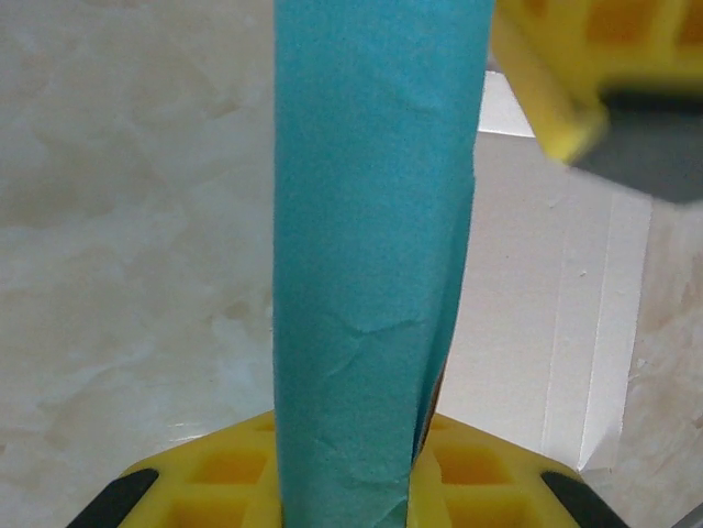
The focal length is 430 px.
Question: Which is nearer to us in this shot, the point at (536, 151) or the point at (219, 325)?
Answer: point at (219, 325)

Question: is the camera less than 100 mm away from the point at (152, 290)
Answer: no

Question: From the camera's viewpoint, is the point at (122, 20) closer in than the point at (685, 466)?
Answer: yes

Question: Tell me the distance from the camera to the point at (550, 452). Give it in millimetres.
Answer: 250

Question: Is the point at (145, 232) nearer than 200 mm to the camera or not?
Answer: yes

